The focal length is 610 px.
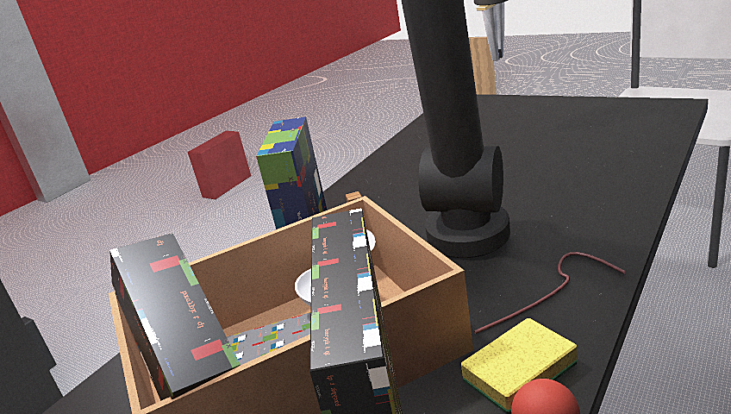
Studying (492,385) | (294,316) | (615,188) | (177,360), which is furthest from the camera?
(615,188)

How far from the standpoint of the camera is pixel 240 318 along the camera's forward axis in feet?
2.930

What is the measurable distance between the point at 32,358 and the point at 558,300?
169.9 cm

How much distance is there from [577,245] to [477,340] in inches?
10.09

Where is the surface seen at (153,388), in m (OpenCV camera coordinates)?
(-0.276, 0.236, 0.798)

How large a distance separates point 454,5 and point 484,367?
0.436 m

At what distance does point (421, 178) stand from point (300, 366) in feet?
1.240

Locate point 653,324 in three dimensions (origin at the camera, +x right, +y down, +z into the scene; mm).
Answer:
(857, 350, 1825)

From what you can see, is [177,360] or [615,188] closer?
[177,360]

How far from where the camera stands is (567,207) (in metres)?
1.028

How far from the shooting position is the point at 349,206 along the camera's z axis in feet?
2.981

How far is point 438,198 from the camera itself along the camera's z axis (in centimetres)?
92.7

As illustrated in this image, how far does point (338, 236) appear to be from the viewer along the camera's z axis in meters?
0.507

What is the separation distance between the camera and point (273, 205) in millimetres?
976

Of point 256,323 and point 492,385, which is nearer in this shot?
point 492,385

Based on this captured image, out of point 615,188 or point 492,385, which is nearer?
point 492,385

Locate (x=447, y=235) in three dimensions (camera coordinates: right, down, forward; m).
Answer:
(0.127, 0.043, 0.948)

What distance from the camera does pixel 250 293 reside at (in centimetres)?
88.6

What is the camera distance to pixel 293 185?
0.957m

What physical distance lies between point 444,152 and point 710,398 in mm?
1162

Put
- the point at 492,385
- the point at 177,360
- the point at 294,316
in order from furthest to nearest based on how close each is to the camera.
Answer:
the point at 294,316 → the point at 492,385 → the point at 177,360

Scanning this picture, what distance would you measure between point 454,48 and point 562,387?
0.429m

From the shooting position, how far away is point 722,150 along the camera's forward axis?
182.2 centimetres
